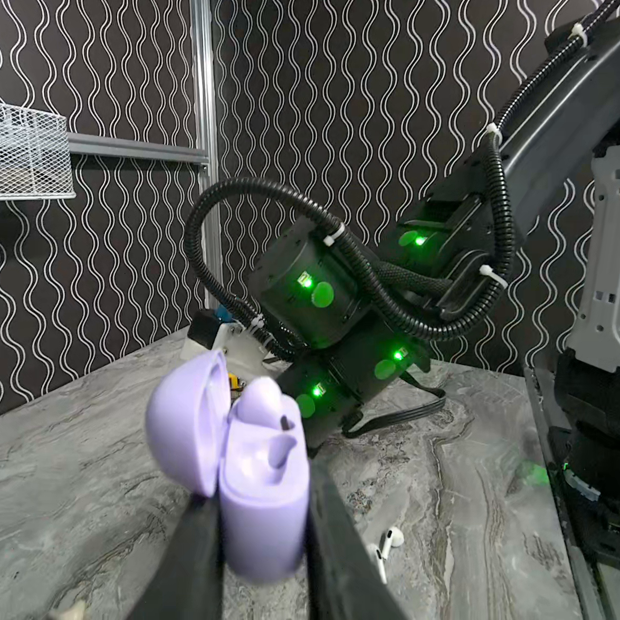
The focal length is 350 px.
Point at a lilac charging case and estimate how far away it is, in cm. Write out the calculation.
Location: (262, 480)
Edge pixels: (200, 494), (301, 424)
Size in the image = sqrt((301 - 200)^2 + (494 - 424)^2) = 123 px
Actual size ≈ 2.9 cm
Depth = focal length * actual size / size in the image = 350 * 2.9 / 123 = 8.3 cm
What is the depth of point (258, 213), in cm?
91.1
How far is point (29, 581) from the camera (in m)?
0.313
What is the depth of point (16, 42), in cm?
56.0
